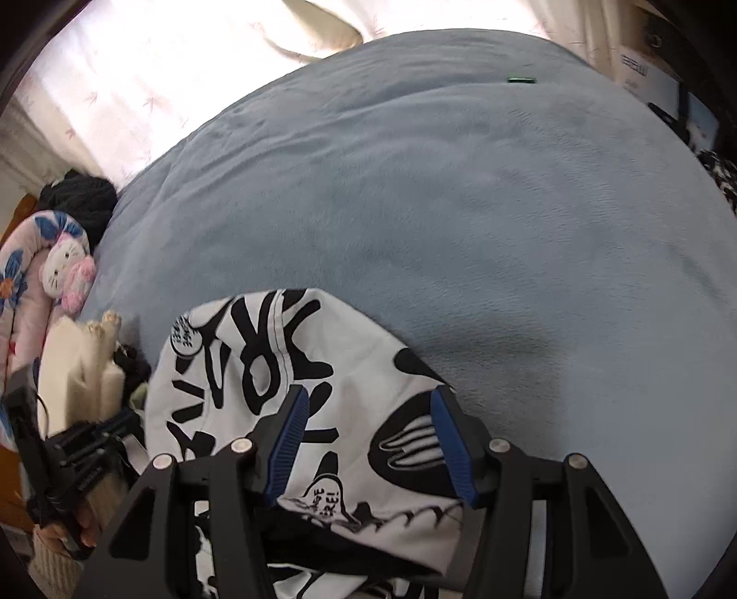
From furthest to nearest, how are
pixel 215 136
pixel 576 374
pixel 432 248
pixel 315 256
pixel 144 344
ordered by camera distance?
pixel 215 136 > pixel 144 344 > pixel 315 256 > pixel 432 248 > pixel 576 374

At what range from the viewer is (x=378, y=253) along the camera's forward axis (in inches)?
8.18

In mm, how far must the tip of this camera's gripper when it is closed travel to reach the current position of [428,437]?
42

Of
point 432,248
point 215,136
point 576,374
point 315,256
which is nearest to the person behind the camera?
point 576,374

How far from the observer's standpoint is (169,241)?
0.33 metres

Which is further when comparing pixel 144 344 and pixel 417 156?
pixel 144 344

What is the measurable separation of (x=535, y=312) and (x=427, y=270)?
0.262 ft

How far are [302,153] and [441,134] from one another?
0.535 feet

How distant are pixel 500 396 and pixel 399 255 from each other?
0.12 metres

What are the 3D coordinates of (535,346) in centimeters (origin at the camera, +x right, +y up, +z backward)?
(10.2, -1.8, -15.2)

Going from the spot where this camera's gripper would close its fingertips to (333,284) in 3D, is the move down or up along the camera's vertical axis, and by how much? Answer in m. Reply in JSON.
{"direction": "up", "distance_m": 0.061}

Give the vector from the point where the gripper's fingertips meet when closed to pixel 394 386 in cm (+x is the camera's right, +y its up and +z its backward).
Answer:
(1.3, -0.2, -2.2)

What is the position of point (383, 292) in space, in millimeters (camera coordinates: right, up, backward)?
(9, 17, -196)

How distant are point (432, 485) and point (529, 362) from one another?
3.61 inches

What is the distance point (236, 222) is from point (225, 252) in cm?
3.9

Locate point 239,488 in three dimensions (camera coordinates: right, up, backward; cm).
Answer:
(-3.4, -4.4, -5.7)

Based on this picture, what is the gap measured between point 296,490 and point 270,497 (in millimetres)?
115

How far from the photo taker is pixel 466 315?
0.17 meters

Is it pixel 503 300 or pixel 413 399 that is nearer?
pixel 413 399

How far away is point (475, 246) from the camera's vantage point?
0.19 metres

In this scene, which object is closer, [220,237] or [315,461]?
[315,461]

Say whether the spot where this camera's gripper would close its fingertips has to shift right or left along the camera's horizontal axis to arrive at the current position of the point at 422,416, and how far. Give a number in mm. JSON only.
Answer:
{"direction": "right", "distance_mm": 27}

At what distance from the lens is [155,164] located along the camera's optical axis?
0.61 meters

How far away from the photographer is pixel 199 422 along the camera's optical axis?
0.20 meters

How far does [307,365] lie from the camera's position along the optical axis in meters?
0.18

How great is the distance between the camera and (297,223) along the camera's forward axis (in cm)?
24.4

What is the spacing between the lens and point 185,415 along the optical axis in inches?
7.72
